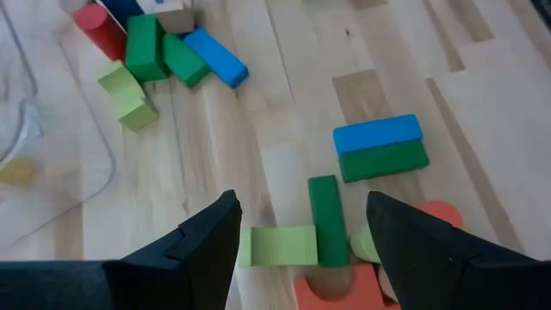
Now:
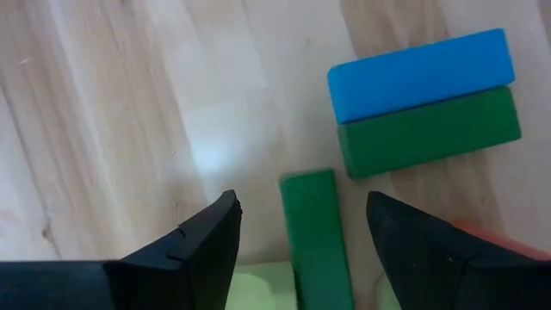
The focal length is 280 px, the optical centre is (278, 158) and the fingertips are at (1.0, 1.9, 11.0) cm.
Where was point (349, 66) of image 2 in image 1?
[343, 128]
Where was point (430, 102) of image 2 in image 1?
[383, 145]
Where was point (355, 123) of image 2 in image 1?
[347, 154]
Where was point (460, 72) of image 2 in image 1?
[395, 132]
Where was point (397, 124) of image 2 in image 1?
[367, 154]
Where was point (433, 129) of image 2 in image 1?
[384, 157]
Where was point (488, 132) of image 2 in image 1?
[412, 159]
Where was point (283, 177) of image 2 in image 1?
[309, 179]
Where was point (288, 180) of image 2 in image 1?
[312, 180]
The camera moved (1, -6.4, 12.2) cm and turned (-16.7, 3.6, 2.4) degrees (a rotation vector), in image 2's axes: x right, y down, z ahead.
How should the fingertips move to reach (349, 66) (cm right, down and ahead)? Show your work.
Same point in image 1: (343, 128)
Lens distortion: small
With the camera's turn undone = (343, 128) rotated by (16.7, -3.6, -2.4) degrees = (326, 39)
Disparity in y = 39 − 66 = -27 px
Pixels from centre = 39 − 158 = -119 px
Depth = (focal length × move down − pixels from centre × move ahead) ÷ disparity = (280 × (-6.4) − (-119) × 12.2) ÷ (-27) = (-1792 − (-1451.8)) ÷ (-27) = -340.2 ÷ (-27) = 12.6 cm
Right of the camera = (x − centre x) × depth ÷ focal length = (349 − 278) × 12.6 ÷ 280 = 3.2 cm
Down from the camera = (y − centre y) × depth ÷ focal length = (66 − 158) × 12.6 ÷ 280 = -4.1 cm
Offset = (right, down, depth) − fingertips = (3.2, -4.1, 12.6) − (1.0, 1.9, 11.0) = (2.2, -6.0, 1.6) cm
Is that point where the fingertips would close? no
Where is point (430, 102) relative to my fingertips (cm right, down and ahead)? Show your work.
Same point in image 1: (383, 145)
Lens distortion: small
With the camera's turn undone = (383, 145) rotated by (16.7, -3.6, -2.4) degrees = (366, 57)
Disparity in x = 366 − 430 = -64 px
Pixels from centre = 366 − 278 = 88 px
Depth = (focal length × move right − pixels from centre × move ahead) ÷ disparity = (280 × 1 − 88 × 12.2) ÷ (-64) = (280 − 1073.6) ÷ (-64) = -793.6 ÷ (-64) = 12.4 cm
Right of the camera = (x − centre x) × depth ÷ focal length = (430 − 278) × 12.4 ÷ 280 = 6.7 cm
Down from the camera = (y − centre y) × depth ÷ focal length = (102 − 158) × 12.4 ÷ 280 = -2.5 cm
Offset = (right, down, depth) − fingertips = (6.7, -2.5, 12.4) − (1.0, 1.9, 11.0) = (5.7, -4.4, 1.4) cm
Is that point where the fingertips would close? no
